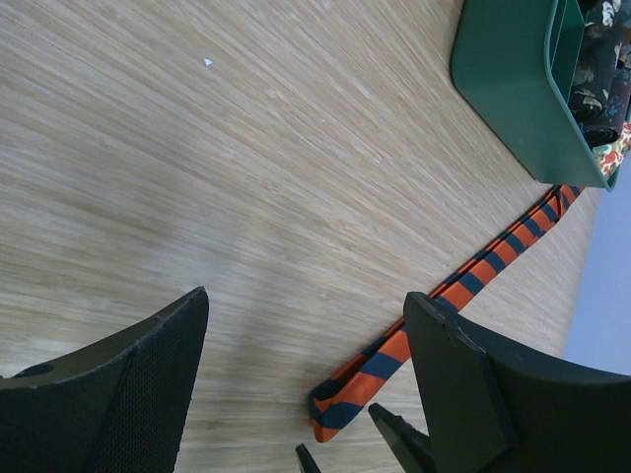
**What's the difference between how far pixel x=563, y=148 is and how far pixel x=30, y=85 is from the camera?
A) 0.240 metres
B) 0.060 metres
C) 0.030 metres
D) 0.120 metres**
A) 0.240 metres

**Please compute the straight-line distance between pixel x=591, y=360 and pixel x=232, y=399.
A) 1.599 metres
B) 3.294 metres
C) 0.776 metres**
C) 0.776 metres

**what depth is pixel x=292, y=69 at
A) 0.116 metres
B) 0.229 metres**
B) 0.229 metres

**Find which of pixel x=164, y=190 and pixel x=591, y=360 lies farther from the camera.
A) pixel x=591, y=360
B) pixel x=164, y=190**
A) pixel x=591, y=360

